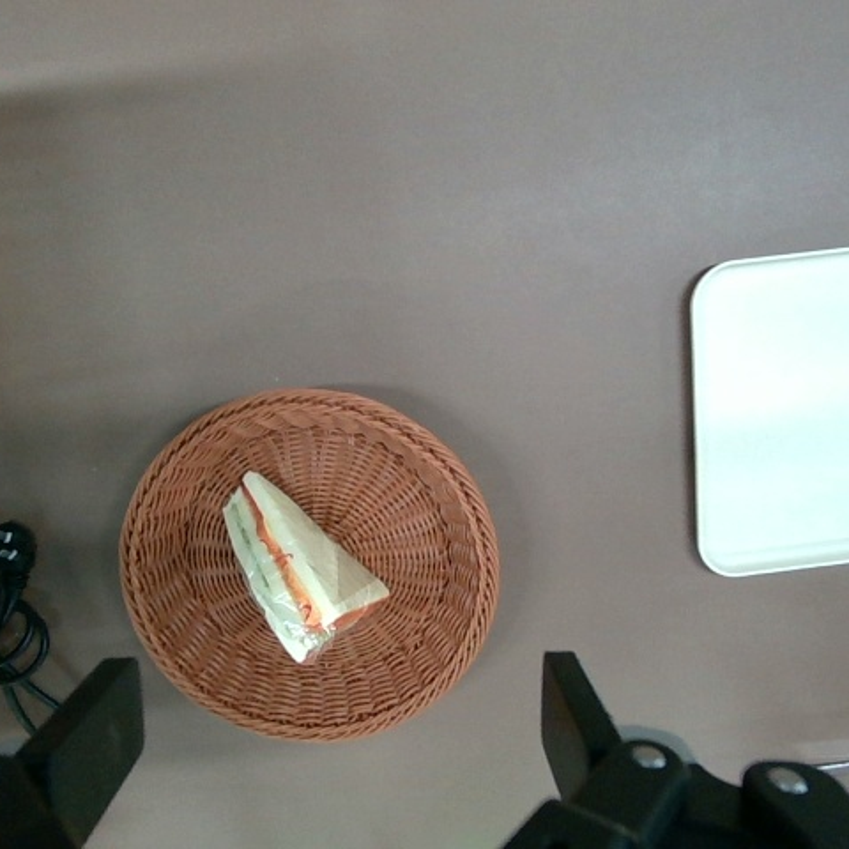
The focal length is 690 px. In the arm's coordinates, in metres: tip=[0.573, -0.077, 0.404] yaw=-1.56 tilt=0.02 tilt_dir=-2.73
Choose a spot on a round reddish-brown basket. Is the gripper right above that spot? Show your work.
Round reddish-brown basket: pixel (368, 473)
Where the gripper would land: (407, 417)
Offset right in the picture: about -0.034 m
Offset up in the picture: about -0.051 m
Picture right, in the arm's axes = (cos(yaw), sin(yaw)) = (cos(-1.56), sin(-1.56)) = (0.011, -1.000)
Picture up, in the arm's axes = (-sin(yaw), cos(yaw)) = (1.000, 0.011)
Move = offset right * picture right + offset up * picture up = -0.034 * (0.011, -1.000) + (-0.051) * (1.000, 0.011) = (-0.051, 0.033) m
New position = tip + move = (0.573, -0.077) + (-0.051, 0.033) = (0.522, -0.044) m
Distance to move = sqrt((-0.051)^2 + 0.033^2) = 0.061 m
Lined up (within 0.02 m)? 0.061 >= 0.02, so no
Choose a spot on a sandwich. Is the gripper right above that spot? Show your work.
Sandwich: pixel (310, 588)
Where the gripper would land: (407, 417)
Offset right in the picture: about -0.068 m
Offset up in the picture: about -0.108 m
Picture right, in the arm's axes = (cos(yaw), sin(yaw)) = (cos(-1.56), sin(-1.56)) = (0.011, -1.000)
Picture up, in the arm's axes = (-sin(yaw), cos(yaw)) = (1.000, 0.011)
Move = offset right * picture right + offset up * picture up = -0.068 * (0.011, -1.000) + (-0.108) * (1.000, 0.011) = (-0.109, 0.067) m
New position = tip + move = (0.573, -0.077) + (-0.109, 0.067) = (0.464, -0.010) m
Distance to move = sqrt((-0.109)^2 + 0.067^2) = 0.128 m
Lined up (within 0.02 m)? 0.128 >= 0.02, so no
